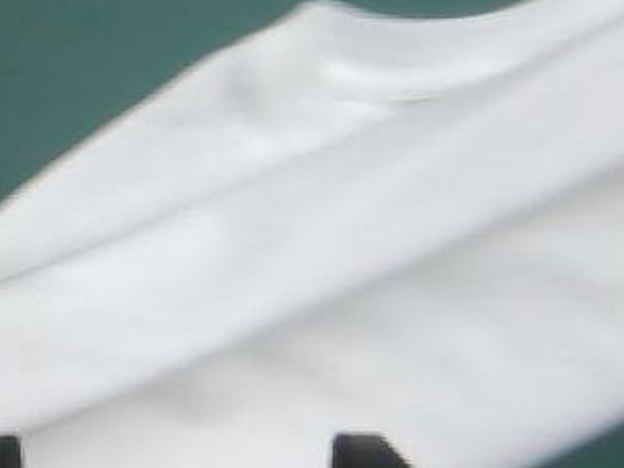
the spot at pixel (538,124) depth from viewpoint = 360mm.
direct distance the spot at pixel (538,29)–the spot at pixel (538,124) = 33mm.
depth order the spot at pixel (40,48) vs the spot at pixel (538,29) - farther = The spot at pixel (538,29).
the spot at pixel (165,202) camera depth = 318mm.
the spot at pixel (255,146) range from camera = 329mm.
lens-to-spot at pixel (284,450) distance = 322mm.
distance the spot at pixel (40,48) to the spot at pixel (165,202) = 63mm.
